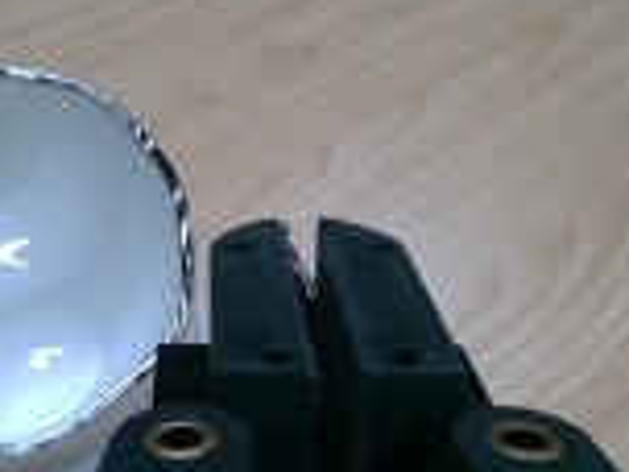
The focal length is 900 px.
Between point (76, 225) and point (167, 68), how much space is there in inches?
6.09

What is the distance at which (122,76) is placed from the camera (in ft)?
1.482

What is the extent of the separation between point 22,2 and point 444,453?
0.461 m

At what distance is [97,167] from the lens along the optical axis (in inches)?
12.39

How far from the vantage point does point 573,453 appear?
0.072 m

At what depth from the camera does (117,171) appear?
1.015 feet

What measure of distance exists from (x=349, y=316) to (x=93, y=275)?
25.7cm

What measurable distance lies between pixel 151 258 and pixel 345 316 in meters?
0.230

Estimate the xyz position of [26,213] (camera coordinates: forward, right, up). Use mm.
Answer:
(328, -108, 9)

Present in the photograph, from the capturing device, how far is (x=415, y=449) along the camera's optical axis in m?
0.081

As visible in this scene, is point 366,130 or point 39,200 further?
point 366,130

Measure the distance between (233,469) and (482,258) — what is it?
1.150 ft

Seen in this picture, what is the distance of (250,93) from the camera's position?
1.502 feet

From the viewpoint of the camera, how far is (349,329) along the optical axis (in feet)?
0.284

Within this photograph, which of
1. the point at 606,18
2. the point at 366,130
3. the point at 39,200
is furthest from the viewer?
the point at 606,18

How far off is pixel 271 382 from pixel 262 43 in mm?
422

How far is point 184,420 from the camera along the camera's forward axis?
0.241 feet

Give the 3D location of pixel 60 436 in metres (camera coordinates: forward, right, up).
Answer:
(0.251, -0.073, -0.058)

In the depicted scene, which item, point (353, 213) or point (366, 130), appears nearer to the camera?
point (353, 213)

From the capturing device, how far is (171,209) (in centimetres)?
28.9

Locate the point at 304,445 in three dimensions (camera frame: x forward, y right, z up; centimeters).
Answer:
(8.2, -0.1, -1.9)

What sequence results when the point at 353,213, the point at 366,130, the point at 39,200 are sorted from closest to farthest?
the point at 39,200
the point at 353,213
the point at 366,130
